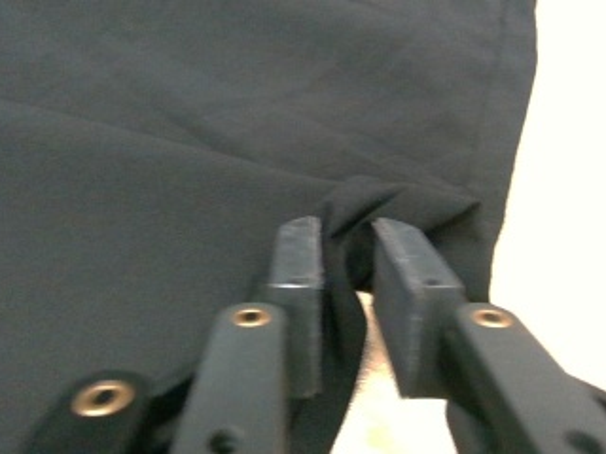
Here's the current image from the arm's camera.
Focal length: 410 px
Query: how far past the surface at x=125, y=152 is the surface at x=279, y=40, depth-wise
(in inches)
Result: 1.5 inches
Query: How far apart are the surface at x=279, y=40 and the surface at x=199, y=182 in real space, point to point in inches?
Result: 3.1 inches
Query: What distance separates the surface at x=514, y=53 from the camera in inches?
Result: 6.6 inches
